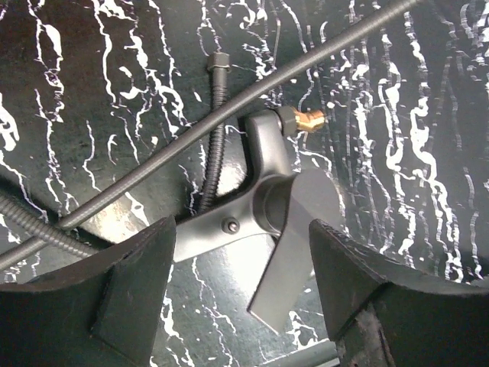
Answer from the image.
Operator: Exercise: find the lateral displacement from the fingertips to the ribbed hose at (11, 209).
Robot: 20.1 centimeters to the left
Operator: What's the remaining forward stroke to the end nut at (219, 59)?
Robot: around 18.3 centimeters
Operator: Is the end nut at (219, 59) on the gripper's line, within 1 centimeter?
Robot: no
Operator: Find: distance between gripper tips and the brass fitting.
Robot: around 18.1 centimeters
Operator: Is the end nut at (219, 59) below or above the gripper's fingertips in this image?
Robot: above
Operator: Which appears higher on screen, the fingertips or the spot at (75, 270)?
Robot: the fingertips
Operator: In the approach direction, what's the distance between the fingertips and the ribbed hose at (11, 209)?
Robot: around 6.6 centimeters
